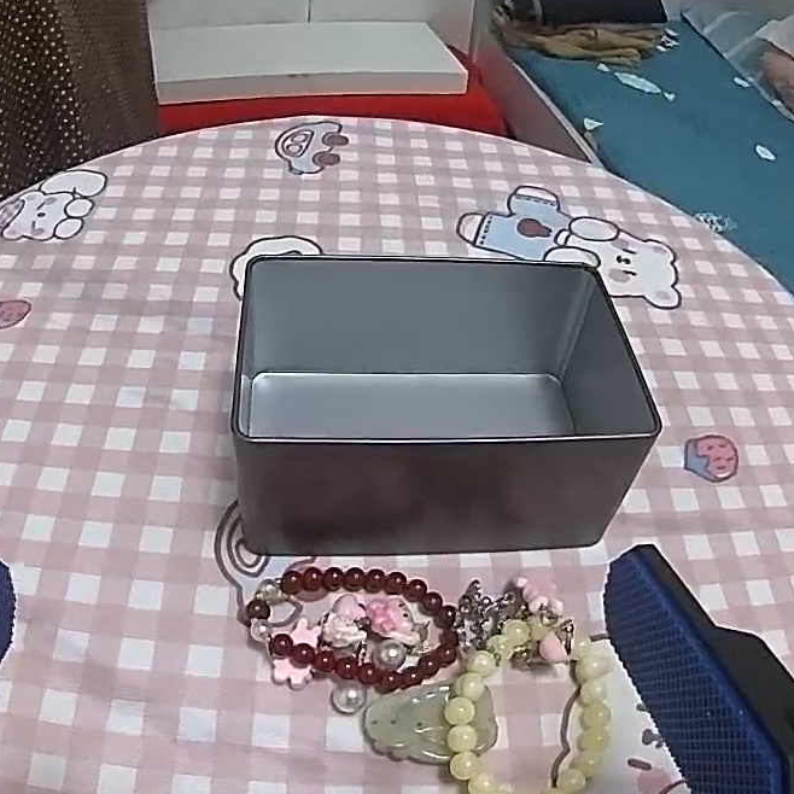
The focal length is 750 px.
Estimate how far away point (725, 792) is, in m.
0.067
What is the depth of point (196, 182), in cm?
46.5
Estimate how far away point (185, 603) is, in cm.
26.0
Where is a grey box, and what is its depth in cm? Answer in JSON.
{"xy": [410, 402], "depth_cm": 33.3}
